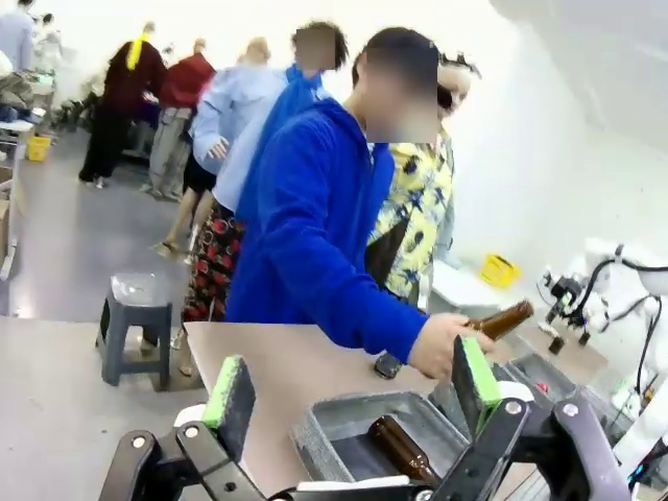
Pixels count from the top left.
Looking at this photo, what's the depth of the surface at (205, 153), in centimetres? 145.7 centimetres
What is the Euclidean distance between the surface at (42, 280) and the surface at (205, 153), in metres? 1.217 metres
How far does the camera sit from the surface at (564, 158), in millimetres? 2990 millimetres
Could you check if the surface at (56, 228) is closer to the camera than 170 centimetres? No
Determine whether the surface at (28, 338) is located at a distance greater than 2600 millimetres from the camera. No
